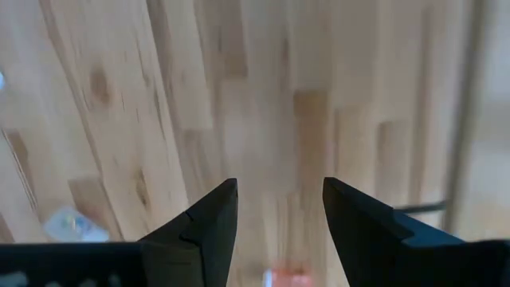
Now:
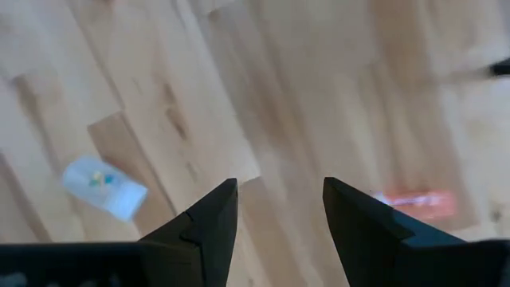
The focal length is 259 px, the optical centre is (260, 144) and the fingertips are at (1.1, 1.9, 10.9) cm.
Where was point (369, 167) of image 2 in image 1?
[270, 247]
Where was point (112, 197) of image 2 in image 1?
[80, 238]
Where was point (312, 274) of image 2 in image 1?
out of view
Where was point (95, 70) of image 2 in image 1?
[83, 143]
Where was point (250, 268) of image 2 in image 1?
out of view
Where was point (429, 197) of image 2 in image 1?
[301, 277]
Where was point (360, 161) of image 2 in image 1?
[266, 244]
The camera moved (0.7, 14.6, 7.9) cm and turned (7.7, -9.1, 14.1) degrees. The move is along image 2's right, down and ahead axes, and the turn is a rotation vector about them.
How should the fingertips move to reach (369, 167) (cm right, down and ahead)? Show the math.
Same point in image 1: (270, 247)
Lens distortion: small
Corrected for the turn = (270, 247) rotated by (-7.7, 9.1, -14.1) degrees = (346, 282)
Disparity in y = 282 - 167 = 115 px
Pixels from centre = 282 - 144 = 138 px
Depth = (focal length × move down - pixels from centre × move ahead) / disparity = (259 × 14.6 - 138 × 7.9) / 115 = (3781.4 - 1090.2) / 115 = 2691.2 / 115 = 23.4 cm
Right of the camera = (x - centre x) × depth / focal length = (369 - 260) × 23.4 / 259 = 9.8 cm
Down from the camera = (y - centre y) × depth / focal length = (167 - 144) × 23.4 / 259 = 2.1 cm
Offset = (right, down, depth) - fingertips = (9.8, 2.1, 23.4) - (1.1, 1.9, 10.9) = (8.7, 0.2, 12.5) cm
If I closed now, would that point be between the fingertips? no
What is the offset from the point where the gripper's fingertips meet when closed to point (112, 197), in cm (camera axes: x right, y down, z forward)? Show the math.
Same point in image 1: (80, 238)
Lens distortion: small
Corrected for the turn = (80, 238) rotated by (-7.7, 9.1, -14.1) degrees = (156, 306)
Disparity in y = 306 - 197 = 109 px
Pixels from centre = 306 - 144 = 162 px
Depth = (focal length × move down - pixels from centre × move ahead) / disparity = (259 × 14.6 - 162 × 7.9) / 109 = (3781.4 - 1279.8) / 109 = 2501.6 / 109 = 23.0 cm
Right of the camera ≈ -13.4 cm
Down from the camera ≈ 4.8 cm
Offset = (right, down, depth) - fingertips = (-13.4, 4.8, 23.0) - (1.1, 1.9, 10.9) = (-14.5, 2.9, 12.1) cm
If I closed now, would that point be between the fingertips? no
